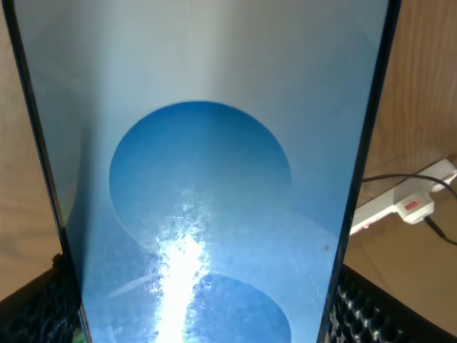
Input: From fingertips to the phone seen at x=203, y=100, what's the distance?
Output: 2.2 inches
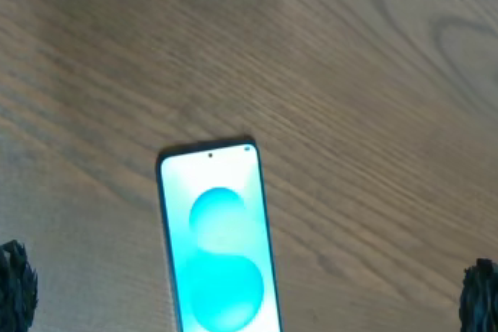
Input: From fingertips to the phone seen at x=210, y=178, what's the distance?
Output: 9.0 inches
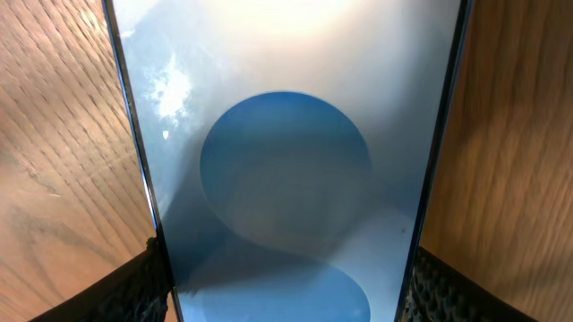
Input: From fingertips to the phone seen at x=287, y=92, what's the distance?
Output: 2.2 inches
